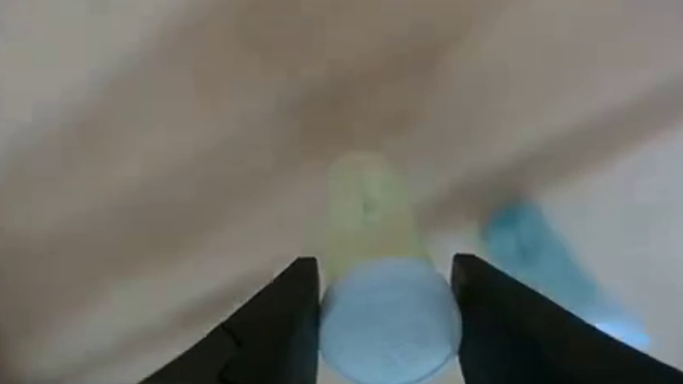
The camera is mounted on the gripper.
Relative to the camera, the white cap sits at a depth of 9 cm.
